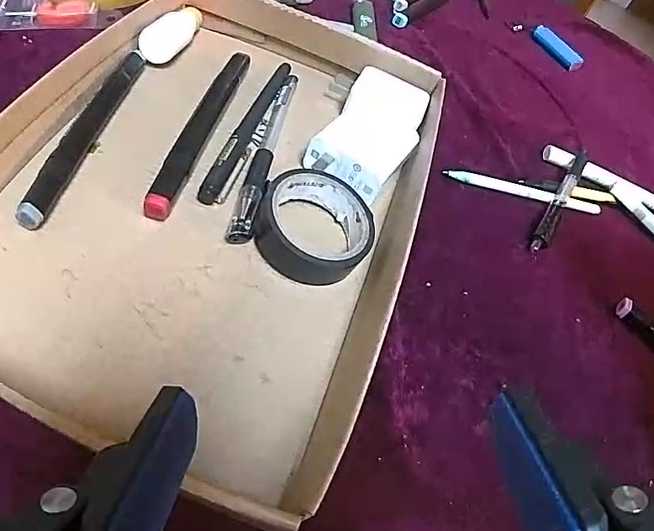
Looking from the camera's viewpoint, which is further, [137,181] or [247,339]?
[137,181]

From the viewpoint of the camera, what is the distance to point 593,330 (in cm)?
30.5

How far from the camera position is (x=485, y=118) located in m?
0.403

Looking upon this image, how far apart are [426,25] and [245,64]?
0.797 feet

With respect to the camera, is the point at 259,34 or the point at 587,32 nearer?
the point at 259,34

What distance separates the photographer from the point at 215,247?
248 mm

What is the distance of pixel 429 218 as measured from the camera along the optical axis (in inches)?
12.35

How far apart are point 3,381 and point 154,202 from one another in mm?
110

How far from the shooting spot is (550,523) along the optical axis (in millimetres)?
76

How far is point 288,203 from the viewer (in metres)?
0.275

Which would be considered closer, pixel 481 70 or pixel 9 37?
pixel 9 37

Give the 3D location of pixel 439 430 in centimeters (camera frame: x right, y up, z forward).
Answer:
(5.3, -7.9, 23.3)

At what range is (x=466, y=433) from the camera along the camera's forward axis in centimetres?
23.7

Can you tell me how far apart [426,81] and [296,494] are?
0.276m

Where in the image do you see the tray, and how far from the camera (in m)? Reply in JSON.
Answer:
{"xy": [347, 396], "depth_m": 0.198}

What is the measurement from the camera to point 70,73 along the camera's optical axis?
0.252 meters

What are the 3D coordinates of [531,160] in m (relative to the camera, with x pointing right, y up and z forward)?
(0.167, 0.086, 0.393)

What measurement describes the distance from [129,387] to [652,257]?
1.331ft
